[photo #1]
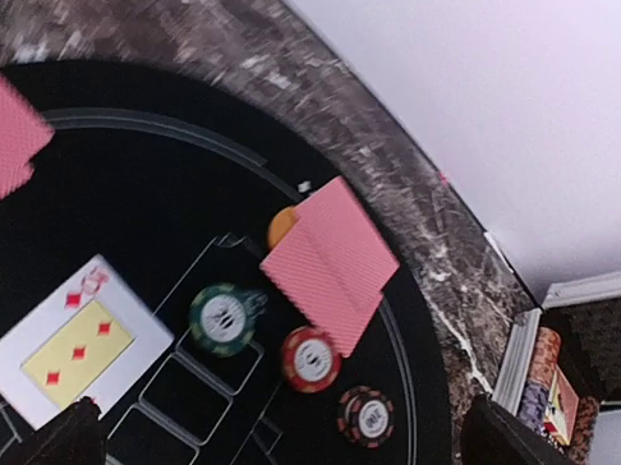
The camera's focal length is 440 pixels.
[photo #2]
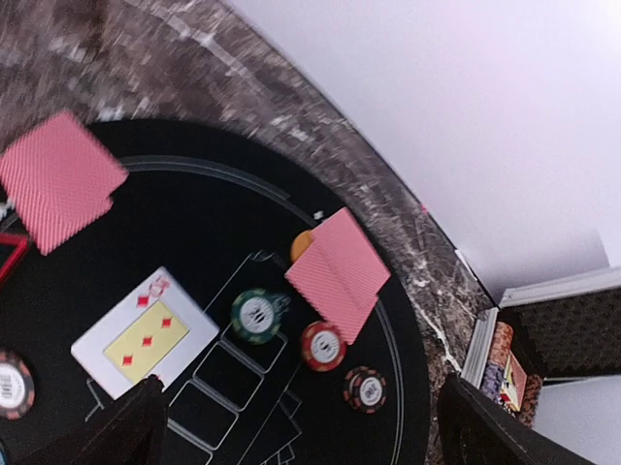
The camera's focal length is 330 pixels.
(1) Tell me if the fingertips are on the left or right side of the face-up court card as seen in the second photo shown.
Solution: right
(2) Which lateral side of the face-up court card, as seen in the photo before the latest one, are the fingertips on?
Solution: right
